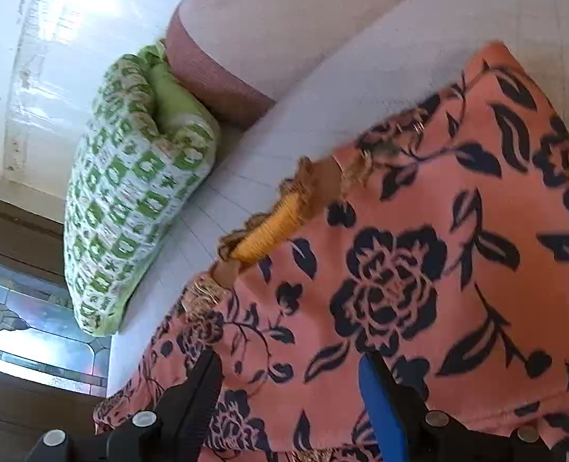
<question>Am I right that the surface at (300, 241) is closer to the camera than the garment at (463, 294), or not? True or false?</question>
<answer>False.</answer>
<question>For this image, is the surface at (134, 20) less than 100 cm away from the camera? True or false?</question>
<answer>True.</answer>
<question>Between the surface at (443, 376) and the surface at (163, 233), which is nearer the lens? Reply in plain English.</question>
<answer>The surface at (443, 376).</answer>
<question>Tell me: the surface at (382, 53) or the surface at (181, 446), which is nearer the camera? Reply in plain English.</question>
<answer>Should be the surface at (181, 446).</answer>
<question>Is the yellow-trimmed neckline at (276, 226) farther from the camera than the surface at (377, 138), or is it the other way around? Reply in plain English.</question>
<answer>The yellow-trimmed neckline at (276, 226) is the more distant one.</answer>
<question>Please estimate how far the garment at (463, 294) lies from the yellow-trimmed neckline at (276, 226). Reply in plain English.</question>
<answer>The distance is about 16.2 cm.</answer>
